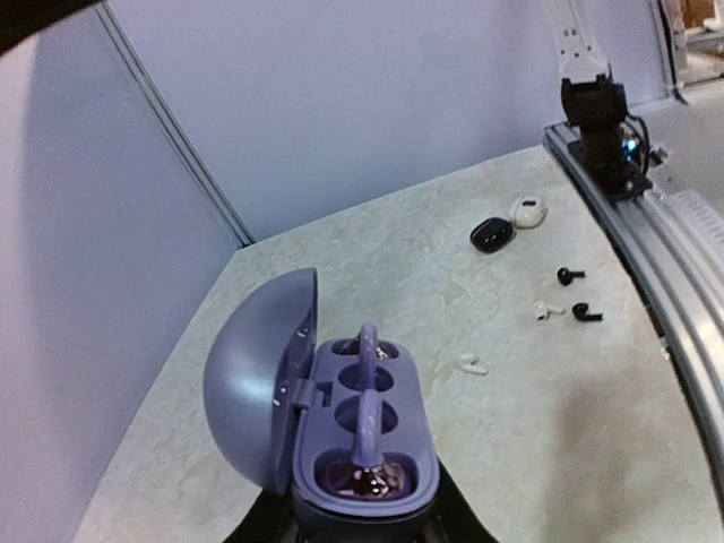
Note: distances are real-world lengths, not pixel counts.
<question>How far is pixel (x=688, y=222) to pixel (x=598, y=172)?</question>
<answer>About 15.8 centimetres.</answer>
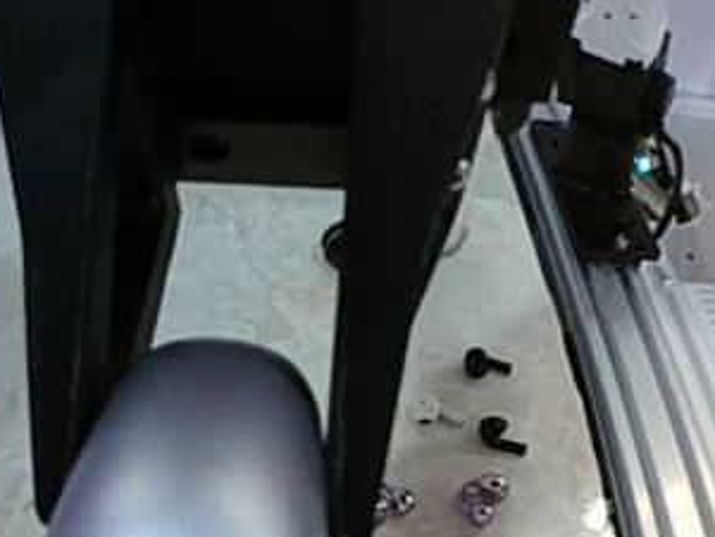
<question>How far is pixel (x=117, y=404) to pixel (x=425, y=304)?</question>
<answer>About 45.9 centimetres.</answer>
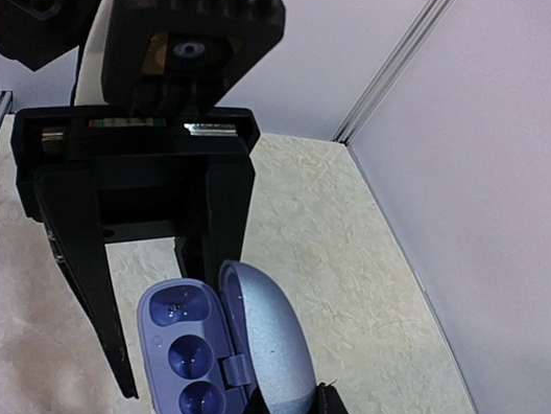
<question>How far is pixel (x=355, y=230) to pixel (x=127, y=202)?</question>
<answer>About 53.4 centimetres.</answer>
